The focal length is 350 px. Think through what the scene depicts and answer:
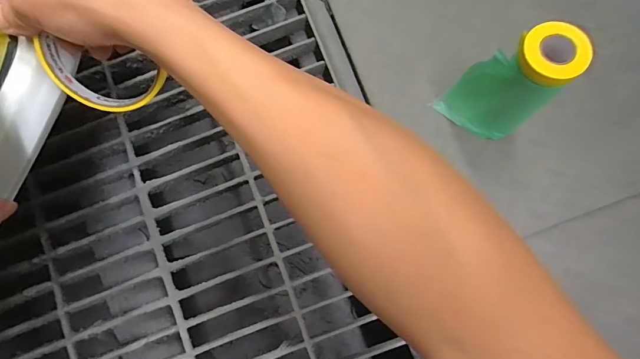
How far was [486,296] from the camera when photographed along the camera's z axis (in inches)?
5.91

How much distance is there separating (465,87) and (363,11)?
20.0cm

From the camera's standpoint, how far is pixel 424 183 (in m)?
0.156

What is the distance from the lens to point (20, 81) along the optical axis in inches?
10.56

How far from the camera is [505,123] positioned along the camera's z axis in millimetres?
435

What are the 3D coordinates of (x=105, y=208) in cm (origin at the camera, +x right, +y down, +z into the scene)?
(-30.6, 4.1, 50.6)

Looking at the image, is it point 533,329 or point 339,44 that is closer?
point 533,329

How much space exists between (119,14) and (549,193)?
0.517 meters

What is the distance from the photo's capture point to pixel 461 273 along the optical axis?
15.0cm

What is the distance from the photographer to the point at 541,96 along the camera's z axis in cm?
36.6

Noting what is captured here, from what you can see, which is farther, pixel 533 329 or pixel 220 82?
pixel 220 82

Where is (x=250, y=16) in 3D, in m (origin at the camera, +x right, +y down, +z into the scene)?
(-0.106, -0.247, 0.537)

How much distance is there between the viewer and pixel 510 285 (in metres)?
0.153

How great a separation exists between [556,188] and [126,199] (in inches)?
23.21

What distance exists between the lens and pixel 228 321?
772mm

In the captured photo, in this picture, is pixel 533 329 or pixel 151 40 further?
pixel 151 40

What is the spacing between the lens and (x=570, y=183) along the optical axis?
0.462 m

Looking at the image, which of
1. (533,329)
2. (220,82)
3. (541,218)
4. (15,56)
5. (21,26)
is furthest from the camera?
(541,218)

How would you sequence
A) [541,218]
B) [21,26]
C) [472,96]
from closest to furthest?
[21,26] < [472,96] < [541,218]

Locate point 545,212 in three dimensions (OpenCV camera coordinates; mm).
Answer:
(300, 44, 472)

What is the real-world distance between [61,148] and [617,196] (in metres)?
0.783

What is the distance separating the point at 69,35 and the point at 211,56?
9.9 cm

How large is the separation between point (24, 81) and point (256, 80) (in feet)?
0.707
